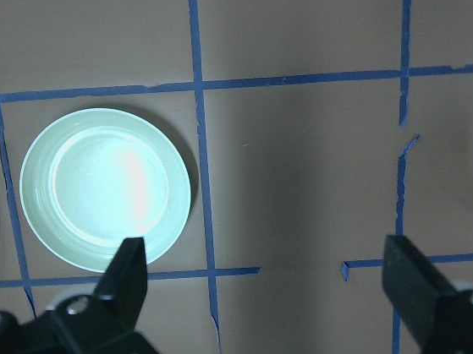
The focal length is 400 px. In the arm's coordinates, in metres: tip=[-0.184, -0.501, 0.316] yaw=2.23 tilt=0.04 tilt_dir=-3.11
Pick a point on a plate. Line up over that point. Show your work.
Plate: pixel (105, 178)
Spot straight below the gripper: (244, 138)
Gap right in the image ~ -0.168 m
Gap up in the image ~ -0.044 m
Image right, in the arm's axes = (cos(yaw), sin(yaw)) = (cos(2.23), sin(2.23)) = (-0.612, 0.790)
Image up, in the arm's axes = (-sin(yaw), cos(yaw)) = (-0.790, -0.612)
Move = gap right * image right + gap up * image up = -0.168 * (-0.612, 0.790) + (-0.044) * (-0.790, -0.612) = (0.138, -0.106) m
New position = tip + move = (-0.184, -0.501) + (0.138, -0.106) = (-0.046, -0.607) m
Distance to move = sqrt(0.138**2 + (-0.106)**2) = 0.174 m
Lined up already (within 0.02 m)? 0.174 >= 0.02, so no
